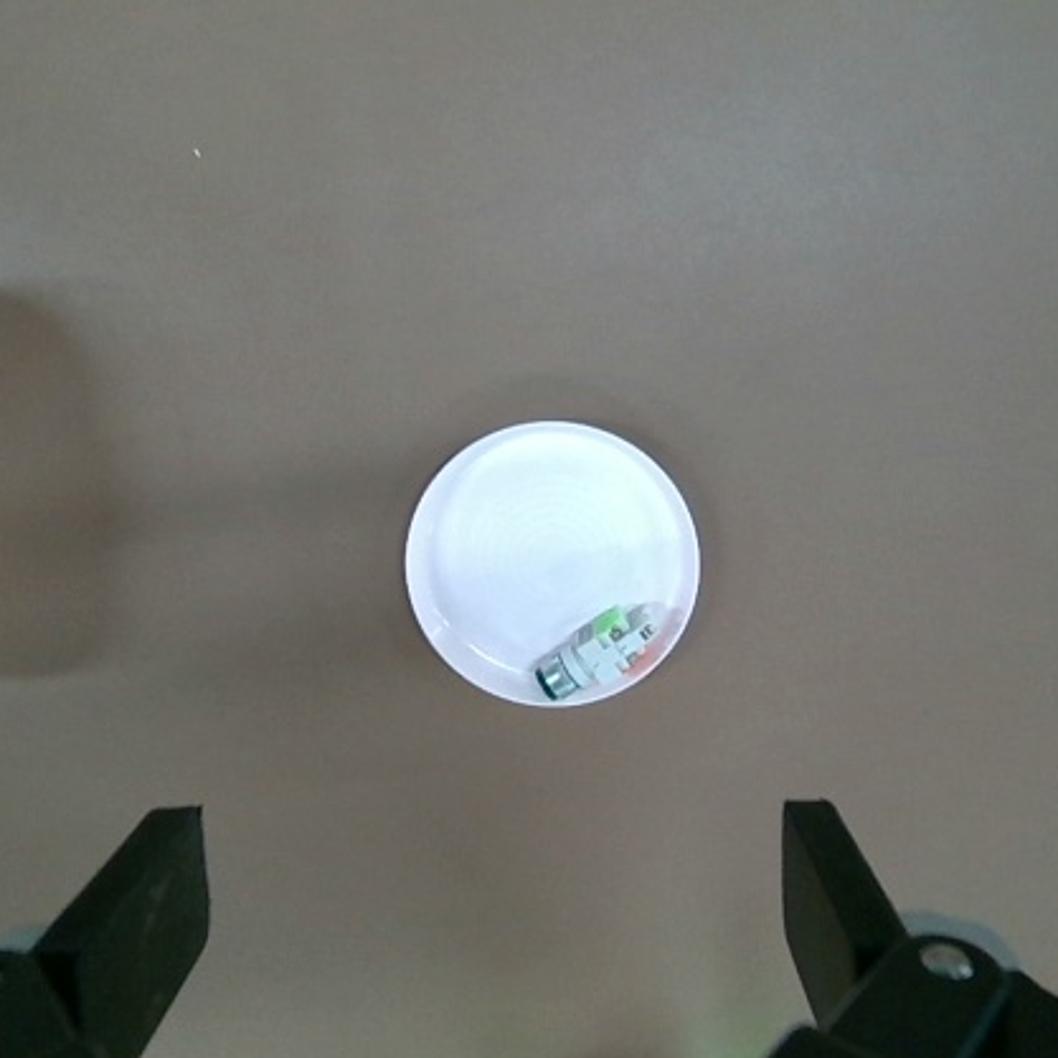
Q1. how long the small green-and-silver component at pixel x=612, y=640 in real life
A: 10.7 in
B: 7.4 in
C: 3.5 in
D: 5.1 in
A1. C

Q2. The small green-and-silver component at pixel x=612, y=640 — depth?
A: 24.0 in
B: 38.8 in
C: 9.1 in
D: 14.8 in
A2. A

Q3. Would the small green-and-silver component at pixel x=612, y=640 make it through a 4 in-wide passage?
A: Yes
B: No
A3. A

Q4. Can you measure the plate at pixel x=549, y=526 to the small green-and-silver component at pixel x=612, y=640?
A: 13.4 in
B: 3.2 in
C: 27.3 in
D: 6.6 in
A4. B

